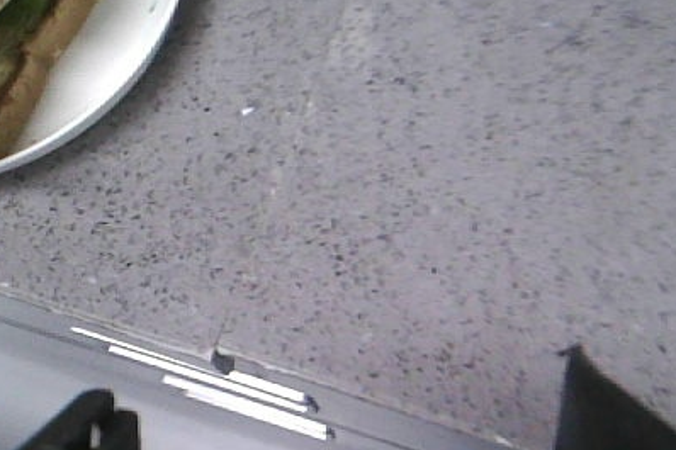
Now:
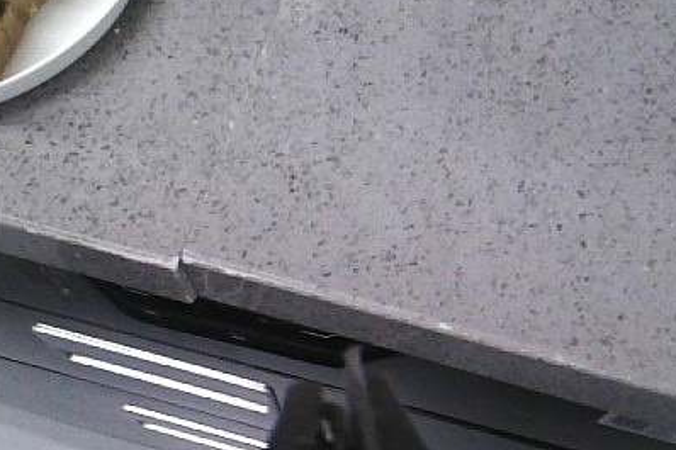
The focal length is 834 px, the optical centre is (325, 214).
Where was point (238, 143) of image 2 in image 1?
[280, 216]
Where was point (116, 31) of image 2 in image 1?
[148, 78]
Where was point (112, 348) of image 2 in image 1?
hidden
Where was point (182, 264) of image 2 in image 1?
[217, 355]
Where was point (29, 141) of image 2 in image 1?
[54, 208]
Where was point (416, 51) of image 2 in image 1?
[482, 108]
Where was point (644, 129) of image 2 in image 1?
out of view
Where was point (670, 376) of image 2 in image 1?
out of view
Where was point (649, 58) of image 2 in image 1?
out of view
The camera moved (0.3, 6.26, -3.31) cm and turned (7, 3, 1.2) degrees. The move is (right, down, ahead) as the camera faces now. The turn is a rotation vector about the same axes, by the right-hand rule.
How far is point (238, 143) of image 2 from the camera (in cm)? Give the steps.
In image 1: (280, 216)
Lens distortion: small
With the camera's turn undone = (280, 216) rotated by (-7, -3, -1.2) degrees = (237, 320)
Disparity in y = 320 − 143 = 177 px
Pixels from centre = 320 − 214 = 106 px
Depth = (focal length × move down − pixels from centre × move ahead) ÷ disparity = (834 × 6.26 − 106 × (-3.31)) ÷ 177 = (5220.84 − (-350.86)) ÷ 177 = 5571.7 ÷ 177 = 31.5 cm
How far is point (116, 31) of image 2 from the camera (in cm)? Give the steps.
In image 1: (148, 78)
Lens distortion: small
With the camera's turn undone = (148, 78) rotated by (-7, -3, -1.2) degrees = (102, 184)
Disparity in y = 184 − 31 = 153 px
Pixels from centre = 184 − 214 = -30 px
Depth = (focal length × move down − pixels from centre × move ahead) ÷ disparity = (834 × 6.26 − (-30) × (-3.31)) ÷ 153 = (5220.84 − 99.3) ÷ 153 = 5121.54 ÷ 153 = 33.5 cm
